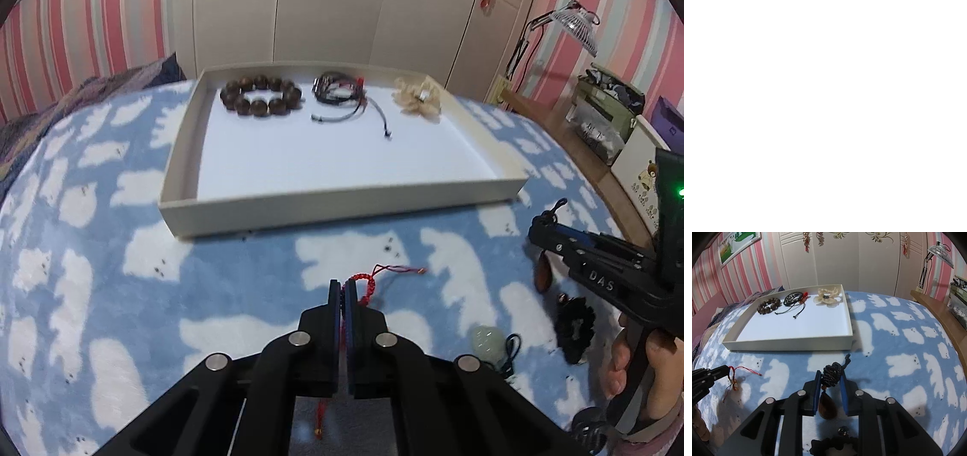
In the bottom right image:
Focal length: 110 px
Estimate the true distance between the spot at (x=898, y=281) and the black knot located at (x=831, y=375).
=> 115.7 cm
Estimate the true distance between the spot at (x=779, y=318) and the spot at (x=825, y=304).
=> 13.4 cm
Estimate the true distance between the spot at (x=865, y=377) and the spot at (x=888, y=320).
=> 15.6 cm
